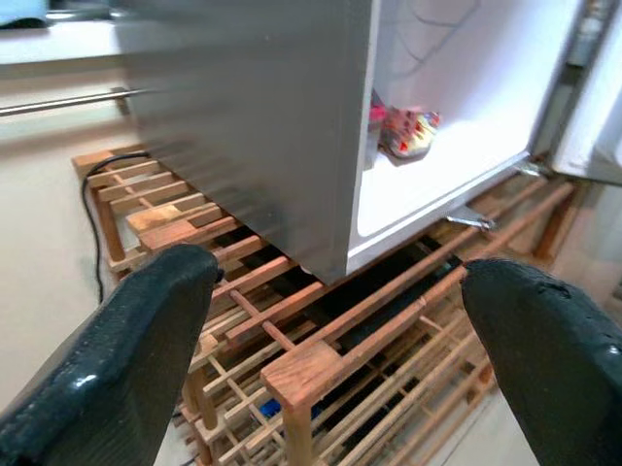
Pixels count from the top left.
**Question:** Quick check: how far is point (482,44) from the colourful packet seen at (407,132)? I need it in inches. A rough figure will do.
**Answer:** Around 6 in

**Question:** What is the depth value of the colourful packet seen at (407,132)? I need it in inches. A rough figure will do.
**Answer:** Around 20 in

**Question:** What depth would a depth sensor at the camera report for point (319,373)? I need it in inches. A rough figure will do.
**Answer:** Around 12 in

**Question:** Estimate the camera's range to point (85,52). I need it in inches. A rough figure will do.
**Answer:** Around 20 in

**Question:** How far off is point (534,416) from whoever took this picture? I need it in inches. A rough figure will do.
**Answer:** Around 3 in

